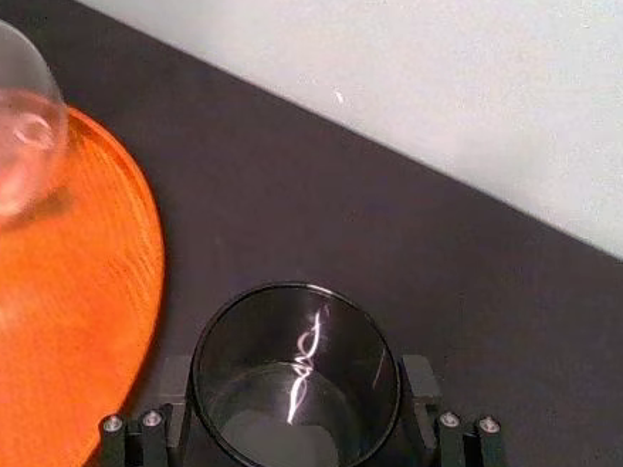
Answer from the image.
From the lens, the spot at (578, 399) is about 10.7 in away.
Relative to the camera, the spot at (145, 237) sits at a depth of 12.0 in.
Looking through the camera, the spot at (346, 50) is about 14.1 in away.
From the lens, the spot at (433, 217) is about 13.5 in away.
The distance of the spot at (346, 50) from the spot at (547, 41) is about 4.7 in.
Of the spot at (247, 33) and the spot at (14, 290), the more distant from the viewpoint is the spot at (247, 33).
The distance between the lens and the spot at (547, 41) is 11.4 in.
